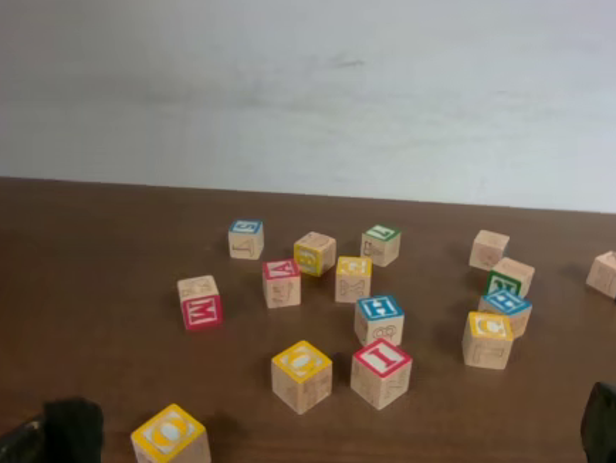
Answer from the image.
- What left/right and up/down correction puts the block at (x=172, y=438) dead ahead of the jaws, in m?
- 0.09 metres to the left, then 0.13 metres down
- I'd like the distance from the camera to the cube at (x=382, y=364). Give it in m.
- 0.31 metres
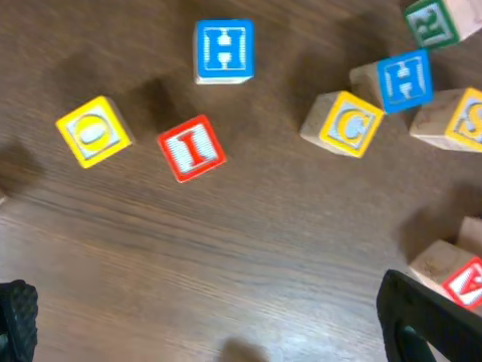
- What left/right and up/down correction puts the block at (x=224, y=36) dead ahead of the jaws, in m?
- 0.02 metres to the right, then 0.07 metres up
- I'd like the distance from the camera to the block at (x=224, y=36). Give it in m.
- 0.18 metres
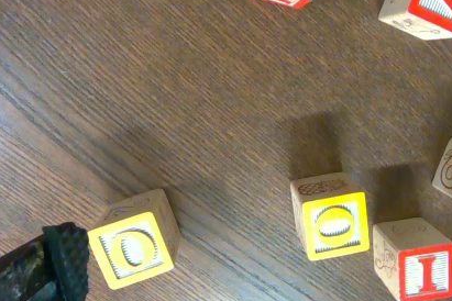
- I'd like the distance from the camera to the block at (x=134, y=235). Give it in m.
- 0.16 metres
